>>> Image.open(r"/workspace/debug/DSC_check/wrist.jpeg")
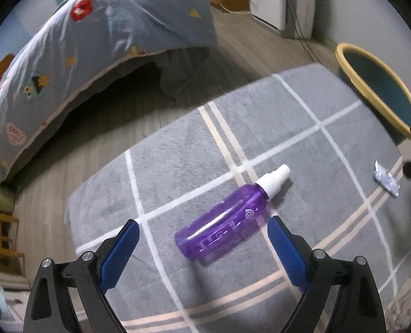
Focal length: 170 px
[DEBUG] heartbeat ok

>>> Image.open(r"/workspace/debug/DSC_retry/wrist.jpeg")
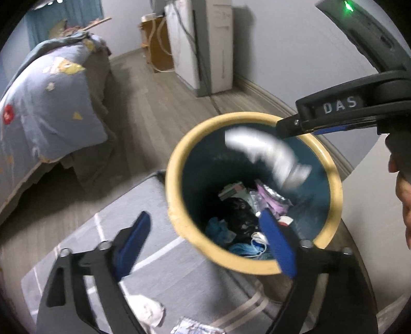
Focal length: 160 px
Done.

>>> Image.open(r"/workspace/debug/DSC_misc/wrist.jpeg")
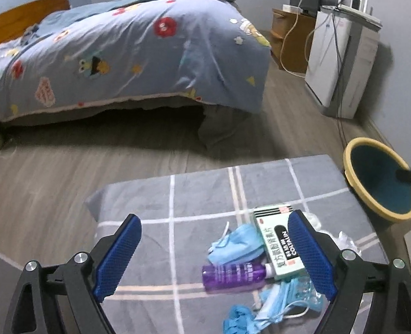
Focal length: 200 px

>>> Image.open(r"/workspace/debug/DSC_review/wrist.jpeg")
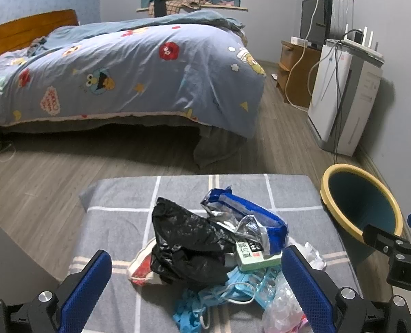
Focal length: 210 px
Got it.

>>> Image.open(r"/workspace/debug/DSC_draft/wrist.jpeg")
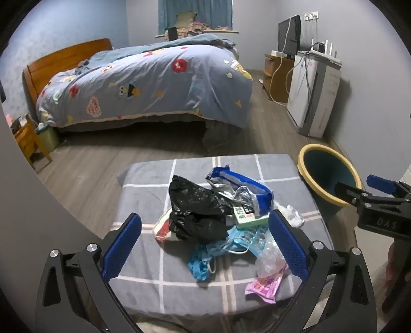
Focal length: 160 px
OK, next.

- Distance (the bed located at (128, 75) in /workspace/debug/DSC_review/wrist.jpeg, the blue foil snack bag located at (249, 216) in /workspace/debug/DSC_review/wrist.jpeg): 703mm
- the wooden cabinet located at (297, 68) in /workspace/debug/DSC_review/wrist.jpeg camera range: 1374mm
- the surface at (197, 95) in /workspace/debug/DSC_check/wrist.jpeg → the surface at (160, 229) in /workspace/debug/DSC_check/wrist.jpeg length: 494mm
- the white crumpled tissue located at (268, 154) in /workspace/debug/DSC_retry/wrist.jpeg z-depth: 318mm
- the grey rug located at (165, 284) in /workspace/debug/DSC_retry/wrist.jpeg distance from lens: 151mm
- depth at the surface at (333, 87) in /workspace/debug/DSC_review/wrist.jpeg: 909mm
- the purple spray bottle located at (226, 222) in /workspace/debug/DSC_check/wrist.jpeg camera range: 135mm
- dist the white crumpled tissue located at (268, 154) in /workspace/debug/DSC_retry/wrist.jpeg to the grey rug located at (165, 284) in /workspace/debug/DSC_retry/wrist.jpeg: 300mm
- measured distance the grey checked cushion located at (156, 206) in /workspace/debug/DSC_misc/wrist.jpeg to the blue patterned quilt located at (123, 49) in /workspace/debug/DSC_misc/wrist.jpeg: 563mm
